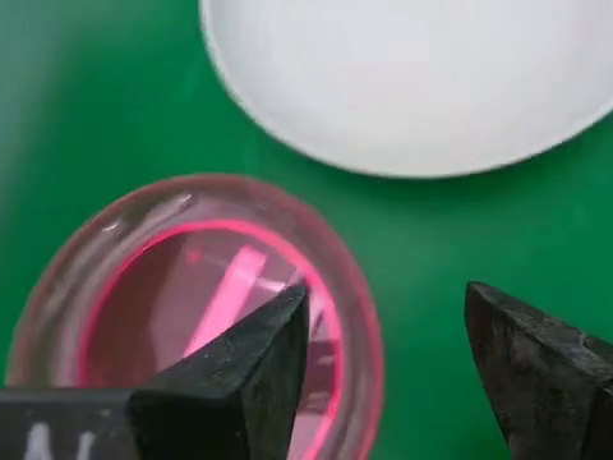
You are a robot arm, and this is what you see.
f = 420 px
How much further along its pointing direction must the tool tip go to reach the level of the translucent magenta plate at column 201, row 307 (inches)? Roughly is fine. 3 inches
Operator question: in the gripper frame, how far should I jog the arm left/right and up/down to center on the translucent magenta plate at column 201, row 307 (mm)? 78 millimetres to the left / 39 millimetres down
